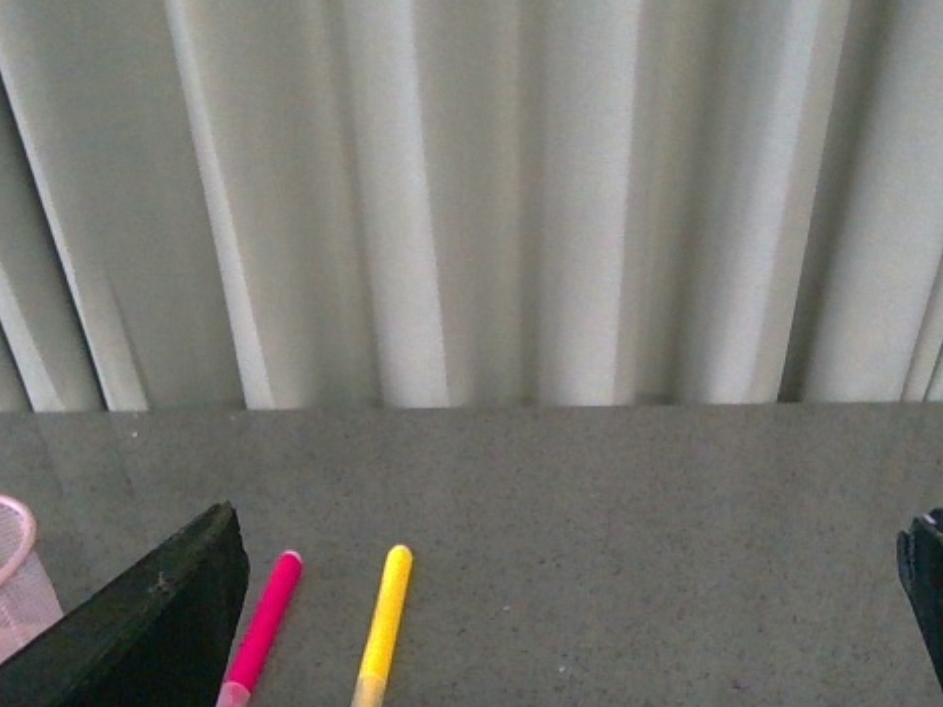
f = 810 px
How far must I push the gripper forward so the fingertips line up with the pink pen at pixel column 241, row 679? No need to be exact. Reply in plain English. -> The axial distance from the jaws to the pink pen at pixel column 241, row 679 is 20 cm.
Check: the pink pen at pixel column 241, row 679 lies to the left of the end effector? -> Yes.
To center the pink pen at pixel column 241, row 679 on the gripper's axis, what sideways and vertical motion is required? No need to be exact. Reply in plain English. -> Aligning the claw with the pink pen at pixel column 241, row 679 in gripper coordinates takes 14 cm left and 29 cm down.
